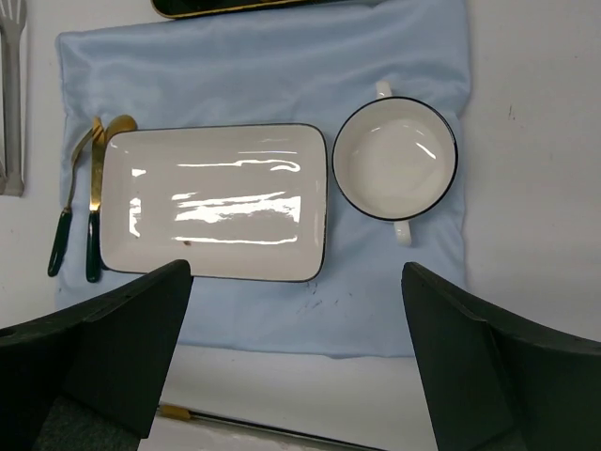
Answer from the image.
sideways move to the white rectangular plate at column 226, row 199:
8.1 centimetres left
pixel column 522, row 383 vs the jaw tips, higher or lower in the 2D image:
lower
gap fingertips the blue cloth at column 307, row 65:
29.2 centimetres
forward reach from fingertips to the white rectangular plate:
18.5 centimetres
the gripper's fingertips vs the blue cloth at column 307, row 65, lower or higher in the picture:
lower
